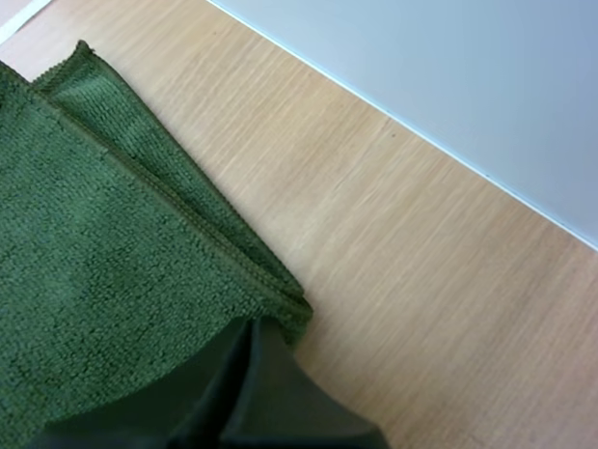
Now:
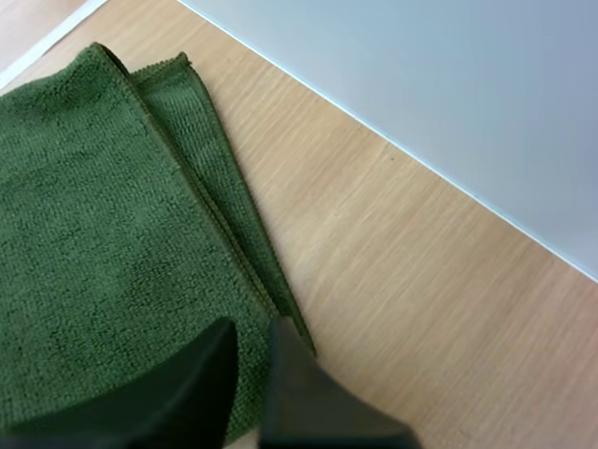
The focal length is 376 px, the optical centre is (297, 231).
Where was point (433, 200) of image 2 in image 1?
[439, 180]
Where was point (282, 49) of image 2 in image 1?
[272, 20]
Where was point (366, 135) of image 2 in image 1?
[365, 110]
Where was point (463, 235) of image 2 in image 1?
[473, 218]
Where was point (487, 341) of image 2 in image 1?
[501, 336]
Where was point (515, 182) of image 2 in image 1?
[531, 158]
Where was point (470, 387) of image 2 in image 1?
[482, 388]
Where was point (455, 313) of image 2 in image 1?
[465, 305]
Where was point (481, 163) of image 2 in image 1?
[493, 138]
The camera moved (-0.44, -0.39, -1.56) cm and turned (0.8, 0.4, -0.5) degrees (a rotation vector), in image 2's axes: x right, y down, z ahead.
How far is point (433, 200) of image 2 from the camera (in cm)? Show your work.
Match in image 1: (439, 180)
Lens distortion: small
Without the rotation = (439, 180) rotated by (-0.8, -0.4, 0.5) degrees = (436, 187)
Parallax in y = 187 - 200 = -13 px
Pixels from centre = 187 - 231 = -44 px
Depth = (focal length · move down - pixels from centre · move ahead) / parallax = (376 · (-0.39) - (-44) · (-1.56)) / (-13) = (-146.64 - 68.64) / (-13) = -215.28 / (-13) = 16.6 cm
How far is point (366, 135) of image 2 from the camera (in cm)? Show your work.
Match in image 1: (365, 110)
Lens distortion: small
Without the rotation = (365, 110) rotated by (-0.8, -0.4, 0.5) degrees = (363, 116)
Parallax in y = 116 - 135 = -19 px
Pixels from centre = 116 - 231 = -115 px
Depth = (focal length · move down - pixels from centre · move ahead) / parallax = (376 · (-0.39) - (-115) · (-1.56)) / (-19) = (-146.64 - 179.4) / (-19) = -326.04 / (-19) = 17.2 cm
